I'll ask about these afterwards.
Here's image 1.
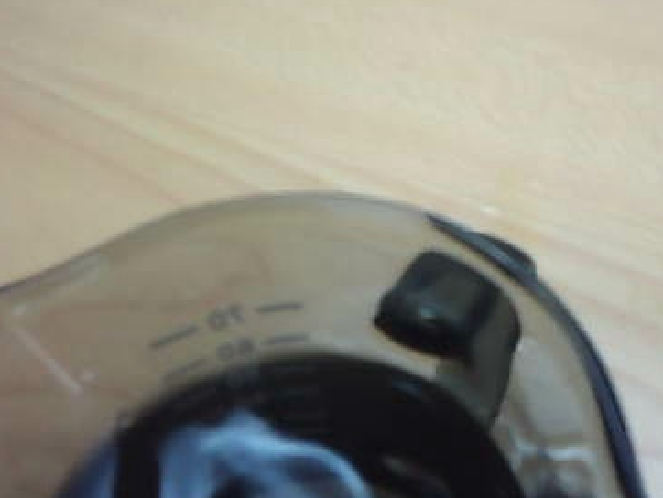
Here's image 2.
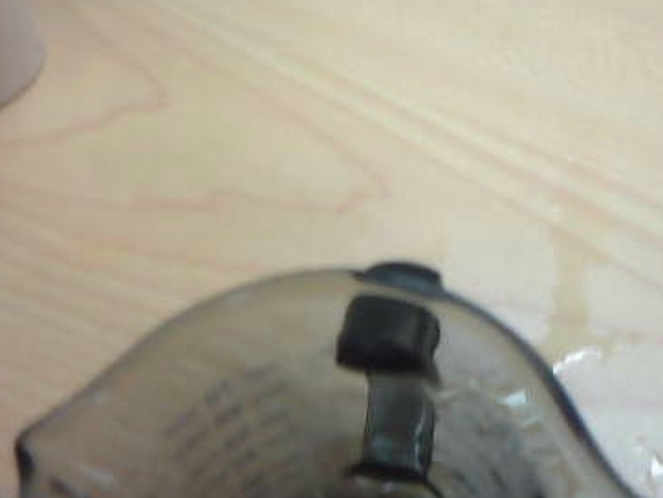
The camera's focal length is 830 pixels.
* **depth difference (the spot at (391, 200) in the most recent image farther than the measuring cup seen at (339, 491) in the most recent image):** 6 cm
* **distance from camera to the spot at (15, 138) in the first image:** 20 cm
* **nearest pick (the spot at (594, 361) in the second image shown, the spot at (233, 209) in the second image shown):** the spot at (594, 361) in the second image shown
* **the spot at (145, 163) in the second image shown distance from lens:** 22 cm
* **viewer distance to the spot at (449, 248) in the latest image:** 19 cm
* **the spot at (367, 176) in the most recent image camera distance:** 20 cm
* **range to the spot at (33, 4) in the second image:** 27 cm
